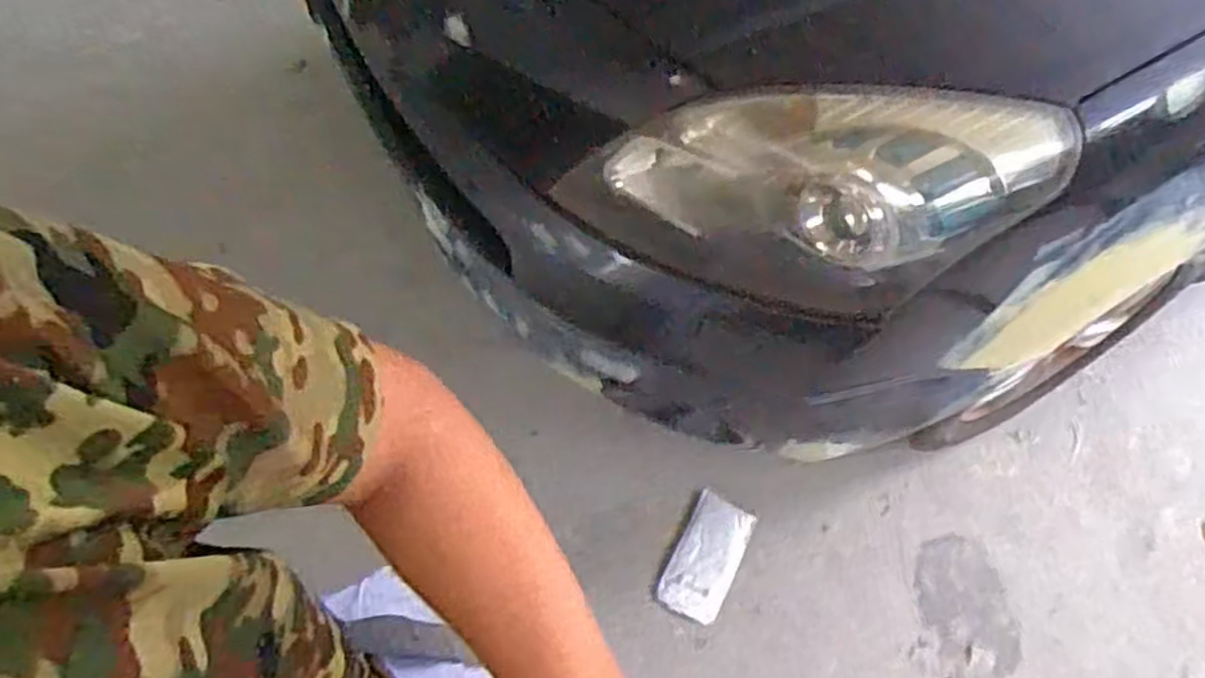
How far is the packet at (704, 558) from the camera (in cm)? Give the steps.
Edges: (729, 502), (677, 617)
Actual span ≈ 23.2 cm
Span in the image = sqrt((729 - 677)^2 + (617 - 502)^2) = 126 px
Focal length ≈ 810 px
Distance from the camera = focal length * actual span / span in the image = 810 * 23.2 / 126 = 149.1 cm
